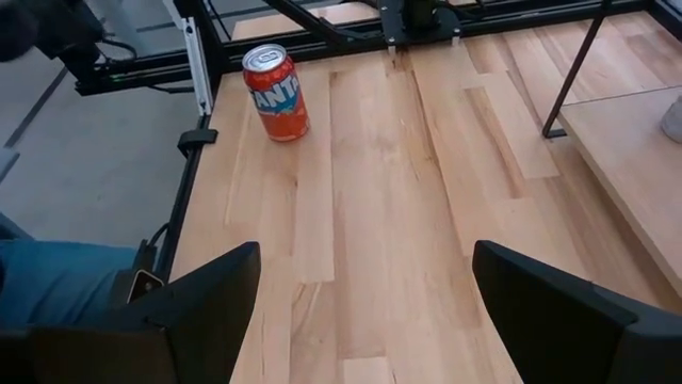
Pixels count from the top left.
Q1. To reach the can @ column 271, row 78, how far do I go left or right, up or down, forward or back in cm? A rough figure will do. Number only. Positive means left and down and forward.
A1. 9, -4, 34

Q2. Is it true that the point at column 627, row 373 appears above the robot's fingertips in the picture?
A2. no

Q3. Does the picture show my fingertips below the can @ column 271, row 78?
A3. yes

